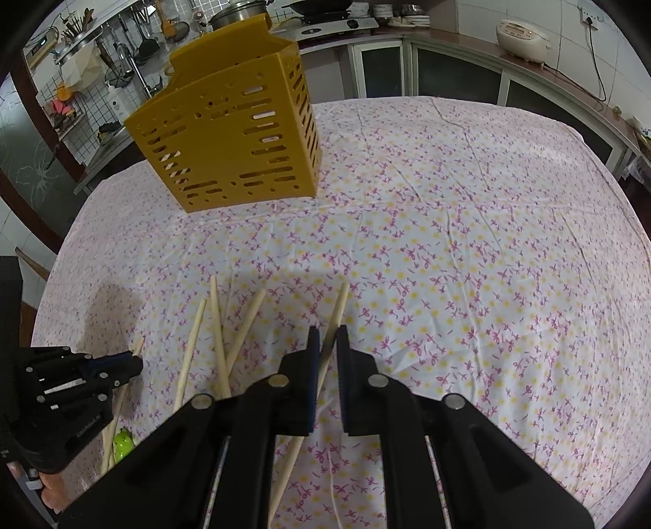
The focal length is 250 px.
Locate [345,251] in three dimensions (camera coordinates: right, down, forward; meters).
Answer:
(0.014, -0.012, 0.182)

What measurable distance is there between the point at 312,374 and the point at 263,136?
16.6 centimetres

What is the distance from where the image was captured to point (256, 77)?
12.5cm

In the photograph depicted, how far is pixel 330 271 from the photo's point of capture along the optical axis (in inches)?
6.91

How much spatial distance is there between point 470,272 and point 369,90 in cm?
116.5

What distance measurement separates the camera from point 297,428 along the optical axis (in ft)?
0.212

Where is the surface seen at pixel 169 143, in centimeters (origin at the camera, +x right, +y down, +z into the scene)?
(-13.4, -10.6, 16.5)

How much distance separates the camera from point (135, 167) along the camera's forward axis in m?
0.366

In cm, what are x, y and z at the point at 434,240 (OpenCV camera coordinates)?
(8.0, -2.0, 17.3)

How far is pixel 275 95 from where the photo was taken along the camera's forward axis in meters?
0.137

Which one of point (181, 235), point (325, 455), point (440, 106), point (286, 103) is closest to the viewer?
point (325, 455)

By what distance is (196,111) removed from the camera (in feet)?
0.469

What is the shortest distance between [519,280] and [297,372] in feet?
0.543

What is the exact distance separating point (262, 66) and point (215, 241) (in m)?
0.152

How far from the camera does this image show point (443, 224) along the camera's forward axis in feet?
0.588

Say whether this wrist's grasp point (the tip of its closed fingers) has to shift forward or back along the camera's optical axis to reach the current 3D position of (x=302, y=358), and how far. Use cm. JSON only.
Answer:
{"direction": "back", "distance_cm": 3.7}

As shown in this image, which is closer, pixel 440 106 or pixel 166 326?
pixel 166 326

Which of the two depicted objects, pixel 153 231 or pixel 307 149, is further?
pixel 153 231

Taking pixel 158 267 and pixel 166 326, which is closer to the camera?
pixel 166 326

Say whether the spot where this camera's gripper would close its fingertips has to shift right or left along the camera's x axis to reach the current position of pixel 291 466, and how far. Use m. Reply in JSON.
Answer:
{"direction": "left", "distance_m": 0.022}

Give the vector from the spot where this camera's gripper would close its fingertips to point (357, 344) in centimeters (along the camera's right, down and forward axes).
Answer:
(1.8, 1.0, 1.9)

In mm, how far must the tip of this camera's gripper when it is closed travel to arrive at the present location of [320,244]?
80

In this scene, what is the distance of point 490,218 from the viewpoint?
0.173 m

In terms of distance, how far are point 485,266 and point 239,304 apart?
7.16 inches

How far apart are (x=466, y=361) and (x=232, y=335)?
155 millimetres

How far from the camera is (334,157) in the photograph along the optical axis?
0.242 m

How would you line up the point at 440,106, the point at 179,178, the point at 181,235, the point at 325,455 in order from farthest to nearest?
the point at 440,106 > the point at 181,235 > the point at 179,178 > the point at 325,455
